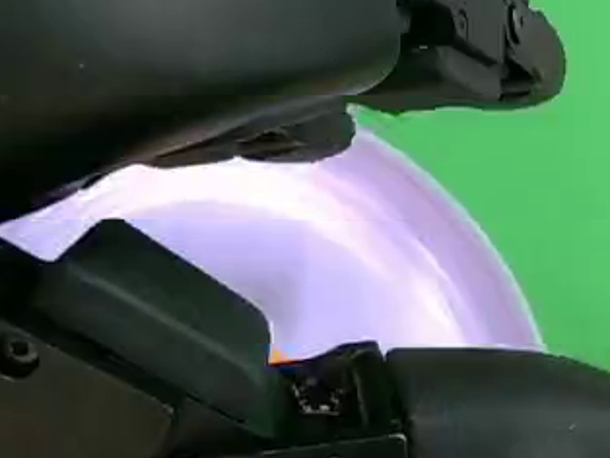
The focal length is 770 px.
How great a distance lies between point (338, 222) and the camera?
284 millimetres

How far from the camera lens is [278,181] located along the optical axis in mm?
280

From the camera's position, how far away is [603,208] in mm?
367

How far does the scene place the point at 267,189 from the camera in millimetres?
278

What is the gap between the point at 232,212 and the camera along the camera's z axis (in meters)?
0.270

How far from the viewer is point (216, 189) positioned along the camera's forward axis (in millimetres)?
270

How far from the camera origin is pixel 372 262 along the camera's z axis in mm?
281

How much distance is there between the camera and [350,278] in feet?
0.904

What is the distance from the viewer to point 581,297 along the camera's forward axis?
0.326 m

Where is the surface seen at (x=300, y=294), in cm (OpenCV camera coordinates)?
(-0.1, 2.3, 26.4)
